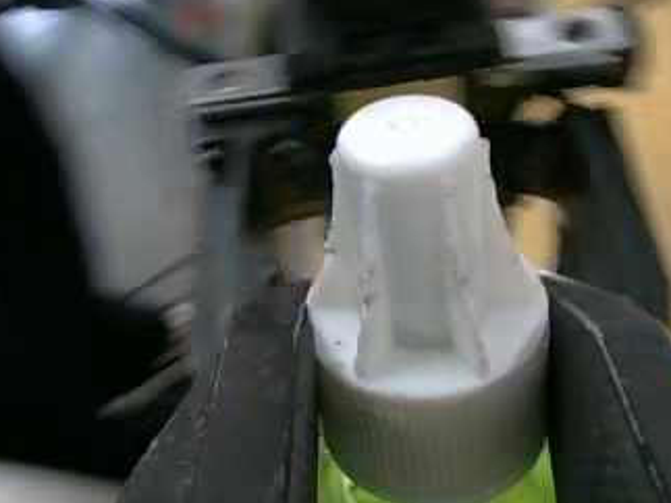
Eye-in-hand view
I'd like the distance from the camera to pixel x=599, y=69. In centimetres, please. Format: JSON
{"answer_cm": 13.5}
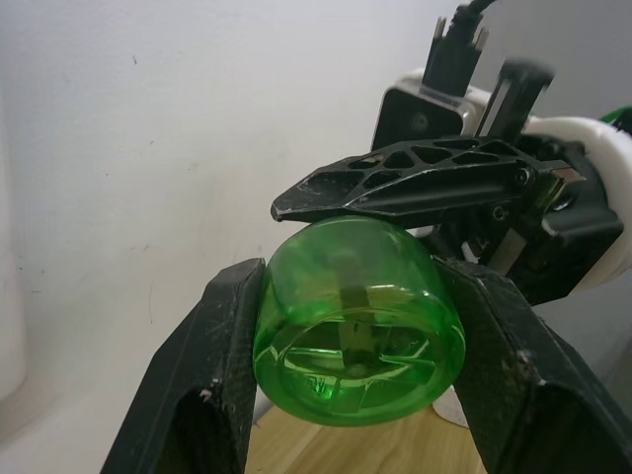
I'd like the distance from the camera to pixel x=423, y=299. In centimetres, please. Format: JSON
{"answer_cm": 7.2}
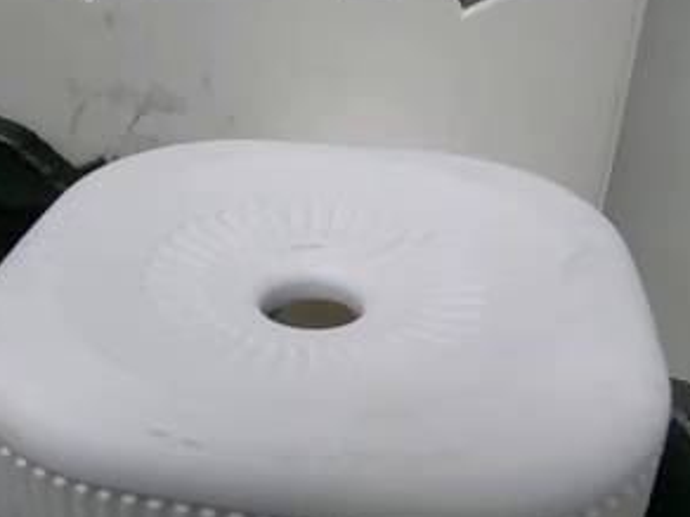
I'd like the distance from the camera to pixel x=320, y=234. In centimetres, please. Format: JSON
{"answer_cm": 8.9}
